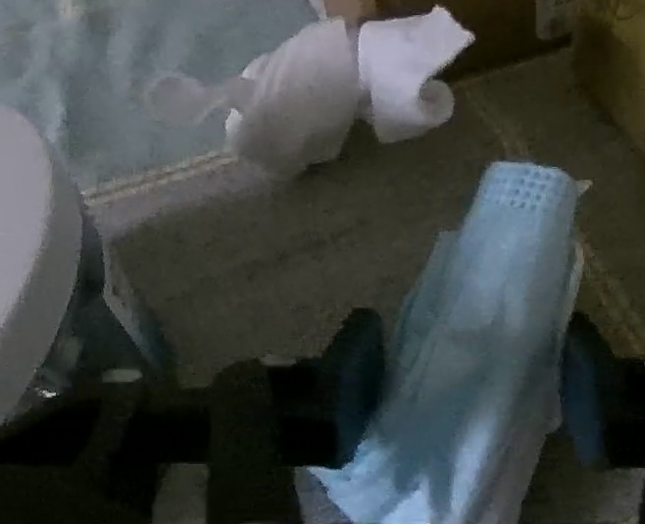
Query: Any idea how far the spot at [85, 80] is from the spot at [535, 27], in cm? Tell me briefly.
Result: The spot at [535, 27] lies at a distance from the spot at [85, 80] of about 18 centimeters.
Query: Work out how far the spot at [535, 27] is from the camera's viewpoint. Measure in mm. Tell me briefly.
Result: In camera coordinates, the spot at [535, 27] has a depth of 226 millimeters.
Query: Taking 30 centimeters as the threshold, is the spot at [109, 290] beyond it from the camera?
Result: no
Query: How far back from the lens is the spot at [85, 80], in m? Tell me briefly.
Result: The spot at [85, 80] is at a depth of 0.28 meters.
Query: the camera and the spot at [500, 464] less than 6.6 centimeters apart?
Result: no
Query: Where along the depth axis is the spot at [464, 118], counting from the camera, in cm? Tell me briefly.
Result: Looking through the camera, the spot at [464, 118] is about 22 centimeters away.
